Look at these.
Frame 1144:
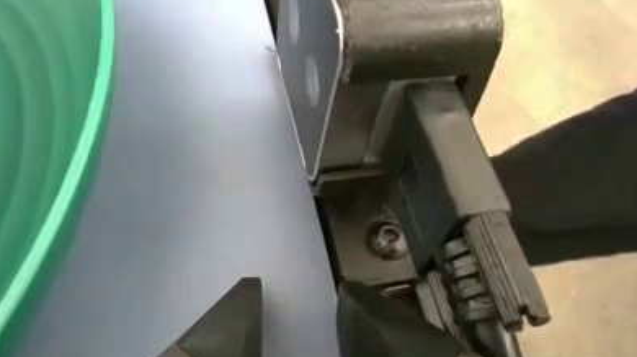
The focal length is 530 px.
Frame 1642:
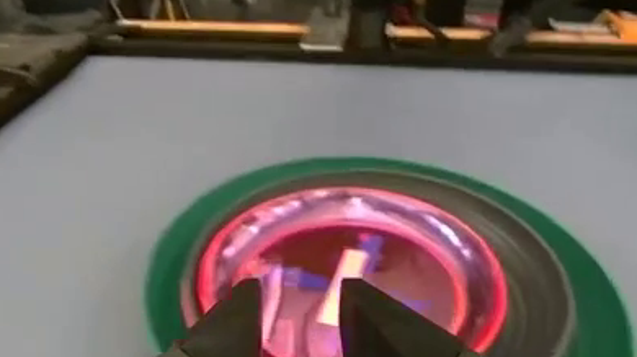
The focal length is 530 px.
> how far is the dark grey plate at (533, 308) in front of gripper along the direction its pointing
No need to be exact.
13 cm.
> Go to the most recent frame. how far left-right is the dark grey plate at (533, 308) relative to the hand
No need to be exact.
Right 13 cm.
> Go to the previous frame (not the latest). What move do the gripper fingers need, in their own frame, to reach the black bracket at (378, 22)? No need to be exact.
Right 1 cm, up 5 cm, back 1 cm.
